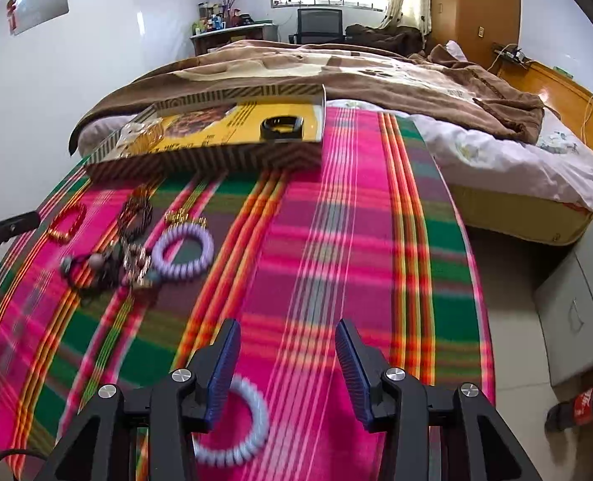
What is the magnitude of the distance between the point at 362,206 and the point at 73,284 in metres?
0.277

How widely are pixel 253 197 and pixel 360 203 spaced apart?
0.318 feet

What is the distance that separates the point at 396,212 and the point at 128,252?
23.6cm

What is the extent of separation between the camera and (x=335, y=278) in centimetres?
17.4

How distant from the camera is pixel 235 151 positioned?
0.805ft

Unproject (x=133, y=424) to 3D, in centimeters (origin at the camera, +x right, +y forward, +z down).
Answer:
(-5.3, 5.5, 5.8)

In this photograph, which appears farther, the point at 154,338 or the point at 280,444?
the point at 154,338

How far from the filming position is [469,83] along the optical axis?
980 mm

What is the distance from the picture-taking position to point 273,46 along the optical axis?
144.5 cm

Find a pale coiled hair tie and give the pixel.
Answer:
[242, 424]

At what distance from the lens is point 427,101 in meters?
0.653

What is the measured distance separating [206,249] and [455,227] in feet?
0.704

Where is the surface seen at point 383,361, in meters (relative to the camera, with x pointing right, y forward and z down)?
(0.032, 0.084, 0.044)

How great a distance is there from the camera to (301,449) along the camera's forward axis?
0.331 feet

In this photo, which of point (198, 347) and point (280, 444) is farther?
point (198, 347)

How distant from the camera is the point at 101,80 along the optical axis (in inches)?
41.61

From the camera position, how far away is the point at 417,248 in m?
0.189

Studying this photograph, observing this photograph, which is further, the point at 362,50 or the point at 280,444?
the point at 362,50
